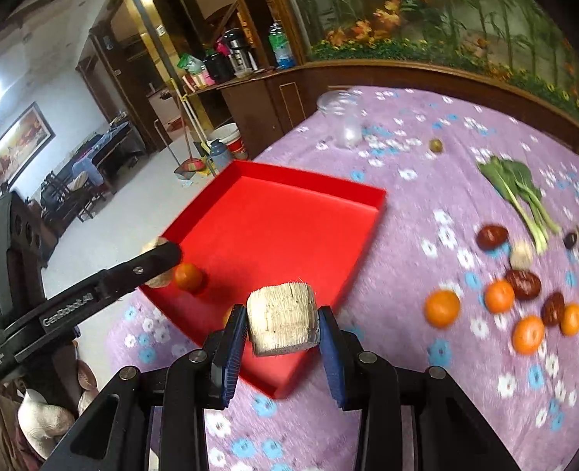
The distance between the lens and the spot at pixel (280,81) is 48.8 in.
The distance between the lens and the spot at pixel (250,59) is 53.1 in.
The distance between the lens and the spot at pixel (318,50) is 43.1 in.
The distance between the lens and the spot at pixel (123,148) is 118.9 in.
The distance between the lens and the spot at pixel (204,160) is 83.1 in.
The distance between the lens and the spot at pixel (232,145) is 69.4 in.
